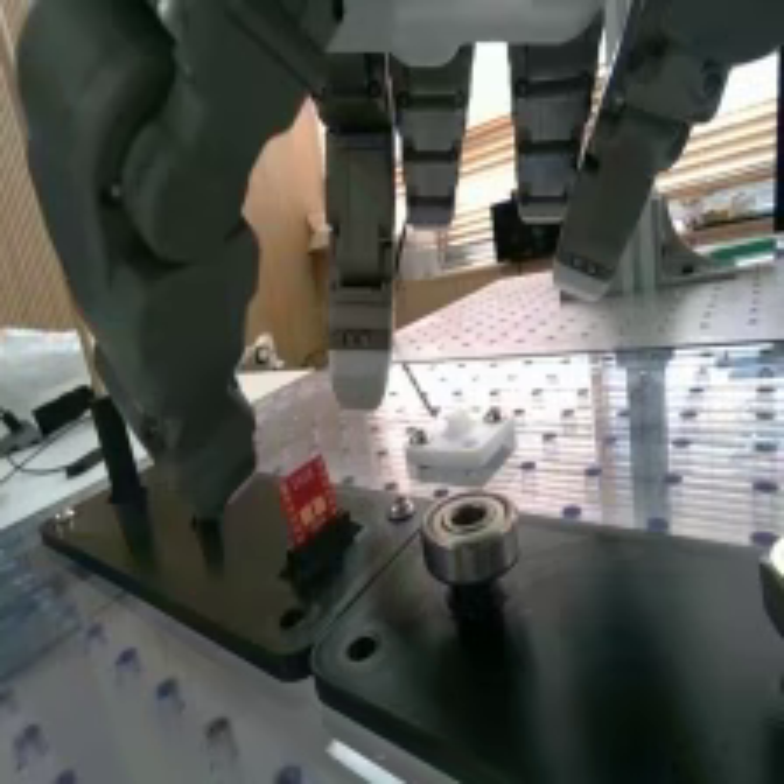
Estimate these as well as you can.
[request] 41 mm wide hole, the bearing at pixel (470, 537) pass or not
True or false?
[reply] True.
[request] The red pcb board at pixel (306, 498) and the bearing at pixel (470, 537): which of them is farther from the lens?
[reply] The red pcb board.
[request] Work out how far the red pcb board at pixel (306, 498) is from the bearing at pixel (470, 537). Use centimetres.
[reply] Approx. 6.3 cm.
